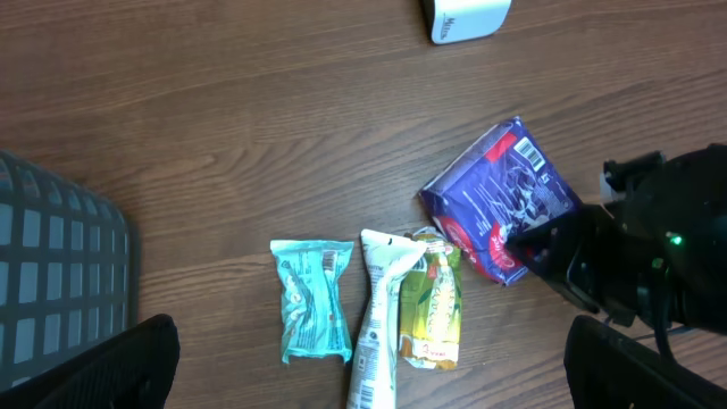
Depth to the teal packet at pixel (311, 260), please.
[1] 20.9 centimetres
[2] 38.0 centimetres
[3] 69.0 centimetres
2
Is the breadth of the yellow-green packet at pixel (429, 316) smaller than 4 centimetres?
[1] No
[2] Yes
1
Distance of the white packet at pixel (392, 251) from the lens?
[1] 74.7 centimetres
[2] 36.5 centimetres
2
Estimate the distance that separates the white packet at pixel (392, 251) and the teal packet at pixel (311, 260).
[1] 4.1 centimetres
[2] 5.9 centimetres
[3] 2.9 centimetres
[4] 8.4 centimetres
4
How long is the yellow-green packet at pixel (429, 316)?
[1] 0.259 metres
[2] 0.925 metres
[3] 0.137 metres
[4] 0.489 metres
3
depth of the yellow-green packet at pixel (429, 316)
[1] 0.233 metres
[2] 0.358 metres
2
